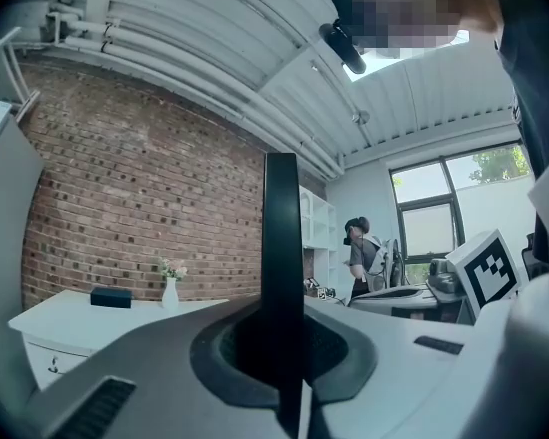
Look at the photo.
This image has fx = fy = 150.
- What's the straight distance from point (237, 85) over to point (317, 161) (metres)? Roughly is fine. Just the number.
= 1.54
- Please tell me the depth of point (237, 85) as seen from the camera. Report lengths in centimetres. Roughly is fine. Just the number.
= 115
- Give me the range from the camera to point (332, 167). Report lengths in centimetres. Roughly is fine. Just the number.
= 235
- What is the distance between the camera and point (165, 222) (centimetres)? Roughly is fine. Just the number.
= 102
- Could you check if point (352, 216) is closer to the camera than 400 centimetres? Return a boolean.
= true
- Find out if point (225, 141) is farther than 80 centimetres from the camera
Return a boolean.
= true
